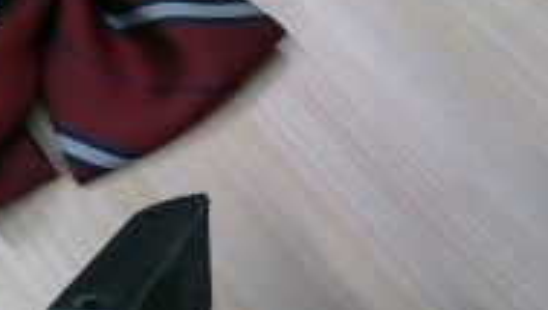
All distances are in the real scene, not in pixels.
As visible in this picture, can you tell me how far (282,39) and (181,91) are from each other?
28 mm

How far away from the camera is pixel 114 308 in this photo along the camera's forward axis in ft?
0.221

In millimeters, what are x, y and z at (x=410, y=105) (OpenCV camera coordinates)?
(32, -11, 146)

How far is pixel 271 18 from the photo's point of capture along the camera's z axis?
0.149 meters

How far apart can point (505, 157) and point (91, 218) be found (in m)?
0.094

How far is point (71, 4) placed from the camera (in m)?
0.152

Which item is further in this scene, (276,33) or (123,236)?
(276,33)

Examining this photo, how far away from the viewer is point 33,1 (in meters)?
0.150

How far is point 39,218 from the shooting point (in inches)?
5.70

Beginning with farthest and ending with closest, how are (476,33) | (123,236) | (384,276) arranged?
(476,33) → (384,276) → (123,236)

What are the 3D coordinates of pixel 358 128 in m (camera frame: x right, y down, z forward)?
(0.020, -0.006, 0.145)

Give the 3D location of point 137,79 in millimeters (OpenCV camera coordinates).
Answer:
(-31, -17, 150)

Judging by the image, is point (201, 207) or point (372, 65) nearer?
point (201, 207)

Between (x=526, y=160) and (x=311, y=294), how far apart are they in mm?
57

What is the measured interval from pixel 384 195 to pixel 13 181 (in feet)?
0.272

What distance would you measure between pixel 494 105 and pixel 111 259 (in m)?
0.100

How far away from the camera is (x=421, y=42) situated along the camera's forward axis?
0.500 feet

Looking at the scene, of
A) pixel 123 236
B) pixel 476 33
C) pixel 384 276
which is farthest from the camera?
pixel 476 33

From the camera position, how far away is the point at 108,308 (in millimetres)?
67

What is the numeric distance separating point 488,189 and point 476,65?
0.104 feet

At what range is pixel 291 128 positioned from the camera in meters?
0.147

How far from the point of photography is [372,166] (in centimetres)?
14.1
